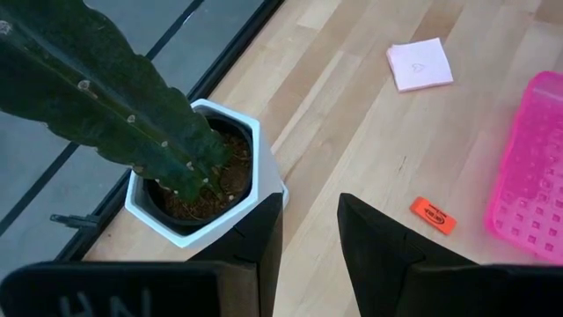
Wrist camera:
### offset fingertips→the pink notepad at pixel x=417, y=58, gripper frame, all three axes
0.186 metres right, 0.055 metres up and 0.351 metres forward

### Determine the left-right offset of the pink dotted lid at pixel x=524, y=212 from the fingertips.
0.259 metres right

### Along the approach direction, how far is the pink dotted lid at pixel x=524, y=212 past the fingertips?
0.182 metres

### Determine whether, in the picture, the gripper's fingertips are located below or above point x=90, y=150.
below

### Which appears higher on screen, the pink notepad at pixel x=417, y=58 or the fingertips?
the pink notepad at pixel x=417, y=58

